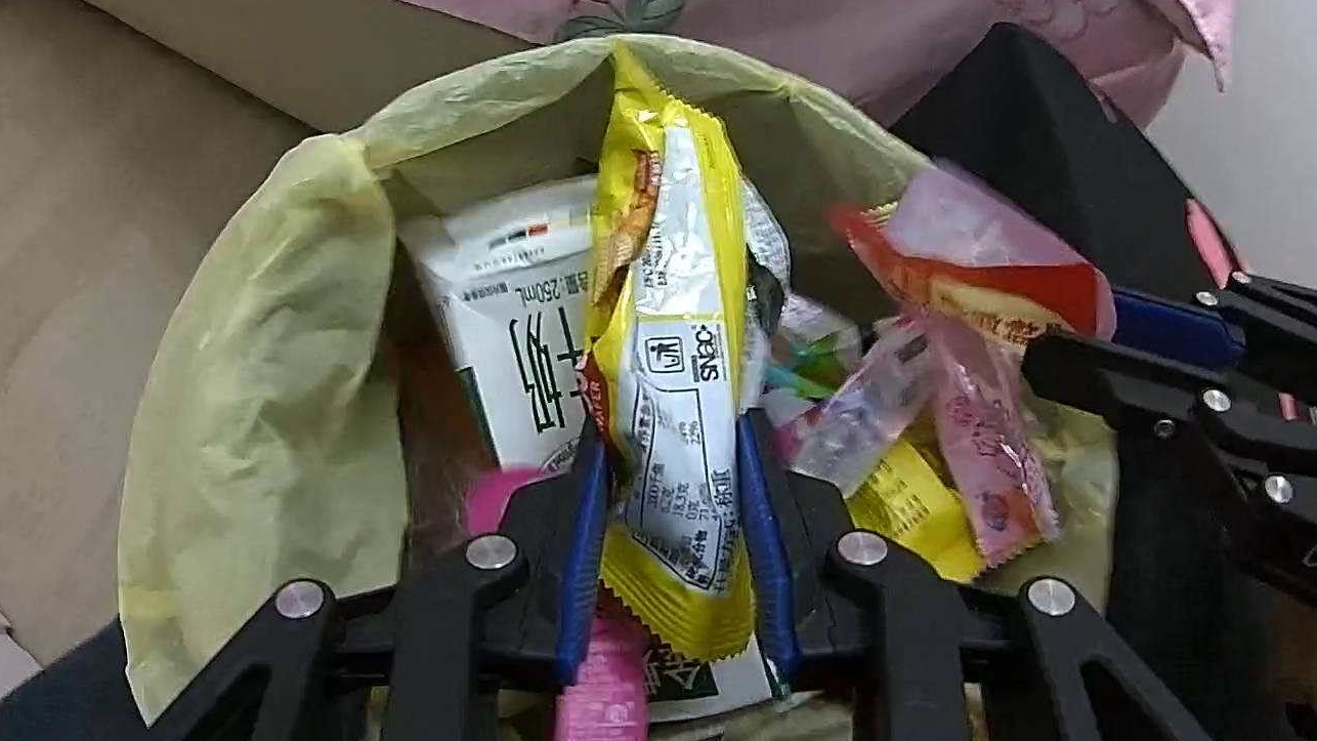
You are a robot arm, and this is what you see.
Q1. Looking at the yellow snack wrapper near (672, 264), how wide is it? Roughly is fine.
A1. 1 in

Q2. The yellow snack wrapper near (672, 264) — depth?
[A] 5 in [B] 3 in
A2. [A] 5 in

